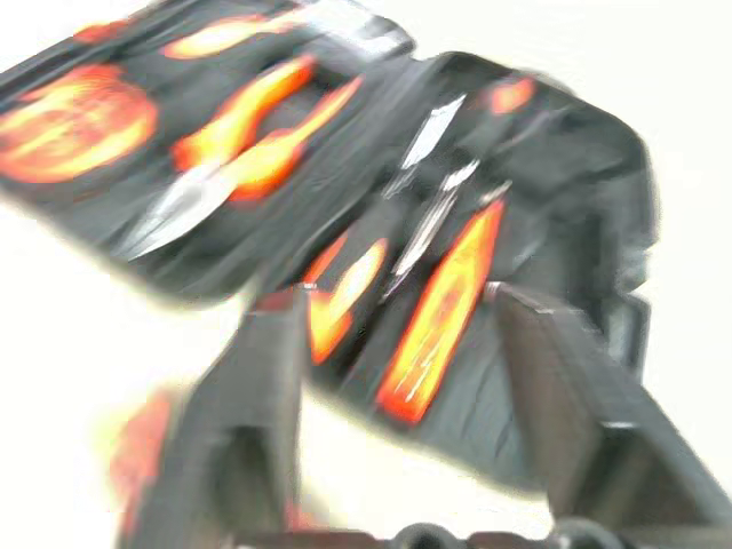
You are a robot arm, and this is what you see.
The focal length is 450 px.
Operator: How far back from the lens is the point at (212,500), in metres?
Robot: 0.077 metres
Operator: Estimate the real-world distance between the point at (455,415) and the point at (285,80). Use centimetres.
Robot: 18.4 centimetres
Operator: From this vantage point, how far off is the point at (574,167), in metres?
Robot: 0.249 metres
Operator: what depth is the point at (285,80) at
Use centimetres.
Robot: 23.4 centimetres
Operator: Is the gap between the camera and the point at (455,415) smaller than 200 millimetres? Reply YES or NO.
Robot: YES
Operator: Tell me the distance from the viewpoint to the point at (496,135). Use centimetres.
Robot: 24.3 centimetres
